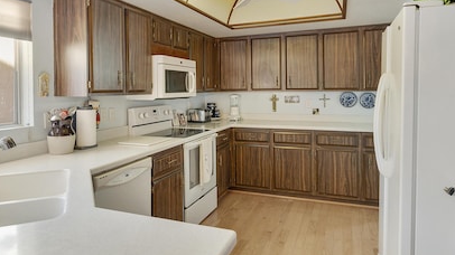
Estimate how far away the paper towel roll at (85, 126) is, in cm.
246.5
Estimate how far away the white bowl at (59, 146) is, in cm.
227.9
